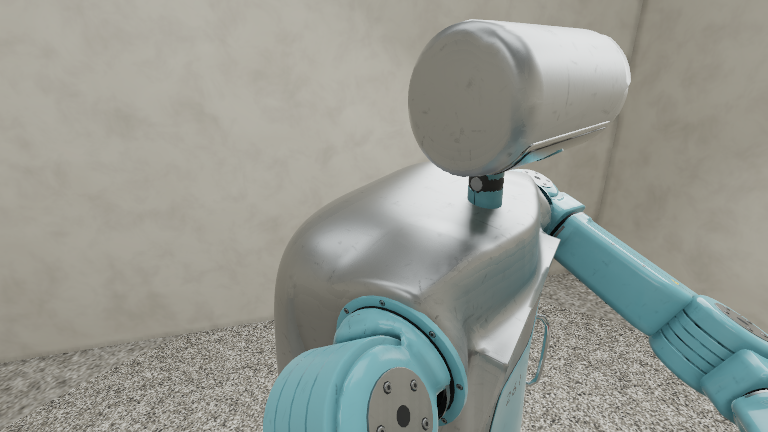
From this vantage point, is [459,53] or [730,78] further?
[730,78]

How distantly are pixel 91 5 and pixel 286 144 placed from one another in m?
0.931

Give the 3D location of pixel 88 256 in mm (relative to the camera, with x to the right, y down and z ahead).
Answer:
(-1526, 209, 1781)

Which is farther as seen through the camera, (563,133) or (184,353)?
(184,353)

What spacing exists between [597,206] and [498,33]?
249.3 centimetres

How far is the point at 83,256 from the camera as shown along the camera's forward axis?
1.776 m

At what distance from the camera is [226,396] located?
163.2 cm

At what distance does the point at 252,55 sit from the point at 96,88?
0.690 meters

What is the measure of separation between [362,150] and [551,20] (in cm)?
120.1

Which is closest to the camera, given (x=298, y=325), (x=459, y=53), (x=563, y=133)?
(x=459, y=53)

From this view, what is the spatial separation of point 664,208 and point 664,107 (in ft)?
1.764

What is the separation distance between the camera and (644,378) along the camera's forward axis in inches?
63.94

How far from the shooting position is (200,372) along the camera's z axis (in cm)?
177.4

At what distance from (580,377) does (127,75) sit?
2503 millimetres

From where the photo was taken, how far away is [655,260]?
1.969m

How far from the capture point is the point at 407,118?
184.7 centimetres

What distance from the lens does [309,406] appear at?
0.659ft

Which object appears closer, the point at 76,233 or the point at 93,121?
the point at 93,121

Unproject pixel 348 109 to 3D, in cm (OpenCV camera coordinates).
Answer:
(-18.2, -54.7, 177.0)

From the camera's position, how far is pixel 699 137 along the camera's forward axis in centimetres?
167.0

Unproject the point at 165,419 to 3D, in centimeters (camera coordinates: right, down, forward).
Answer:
(-97.2, 90.5, 153.4)

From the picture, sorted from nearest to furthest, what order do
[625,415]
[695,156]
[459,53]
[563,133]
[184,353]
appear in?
[459,53] → [563,133] → [625,415] → [695,156] → [184,353]

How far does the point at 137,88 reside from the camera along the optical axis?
155.6 cm
